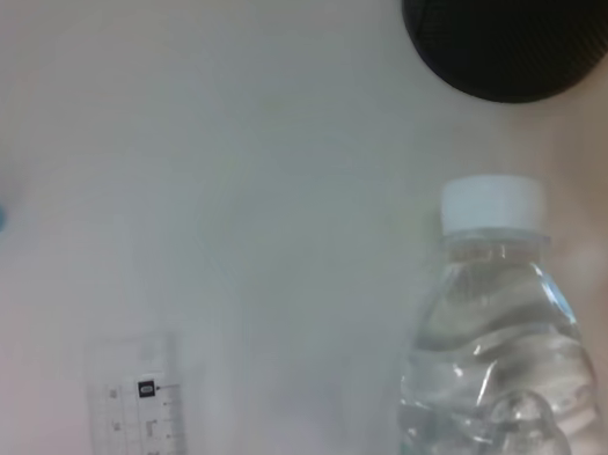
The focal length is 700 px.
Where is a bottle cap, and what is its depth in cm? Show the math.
Pixel: (491, 200)
Endpoints: (441, 205), (545, 203)
Span in pixels = sqrt((545 - 441)**2 + (205 - 203)**2) = 104 px
True span ~ 3.7 cm
Depth = focal length * true span / span in pixels = 700 * 3.7 / 104 = 24.9 cm
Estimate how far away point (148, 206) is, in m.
0.248
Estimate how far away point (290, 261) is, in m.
0.245
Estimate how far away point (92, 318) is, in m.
0.240
